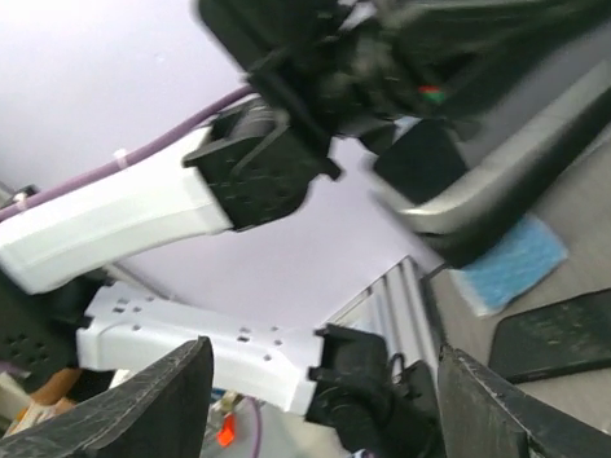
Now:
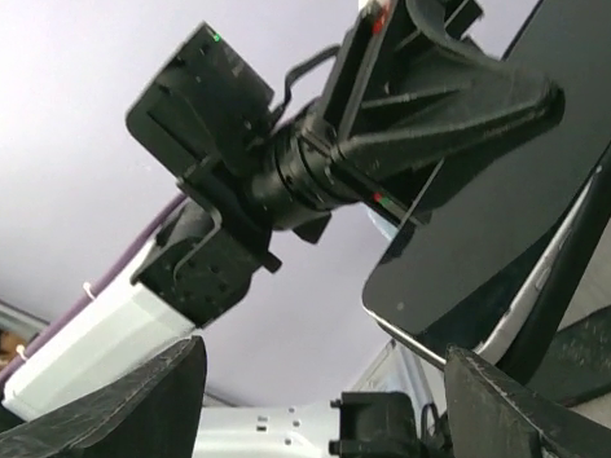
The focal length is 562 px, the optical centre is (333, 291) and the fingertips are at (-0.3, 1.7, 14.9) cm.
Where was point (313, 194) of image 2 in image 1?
[381, 101]
